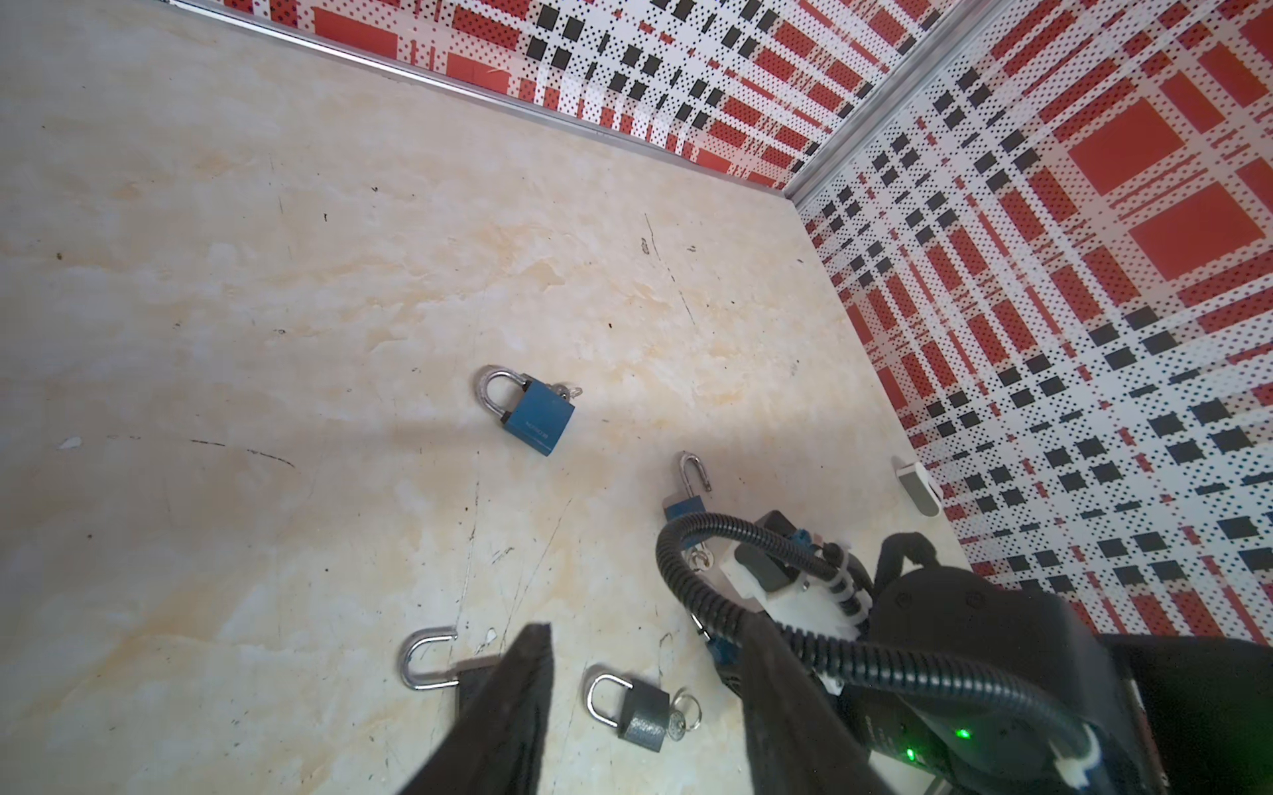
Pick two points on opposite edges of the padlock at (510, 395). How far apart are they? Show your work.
True span ≈ 7.2 cm
Endpoints: (477, 379), (566, 424)
Span in the image = √((566 − 477)² + (424 − 379)²) = 100 px
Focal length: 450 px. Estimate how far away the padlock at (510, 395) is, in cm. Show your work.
Depth = focal length × true span / span in the image = 450 × 7.2 / 100 = 32.4 cm
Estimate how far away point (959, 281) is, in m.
0.65
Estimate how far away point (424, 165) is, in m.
0.39
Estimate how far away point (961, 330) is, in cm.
64.9
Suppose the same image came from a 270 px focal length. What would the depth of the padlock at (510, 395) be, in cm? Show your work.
Depth = focal length × true span / span in the image = 270 × 7.2 / 100 = 19.4 cm
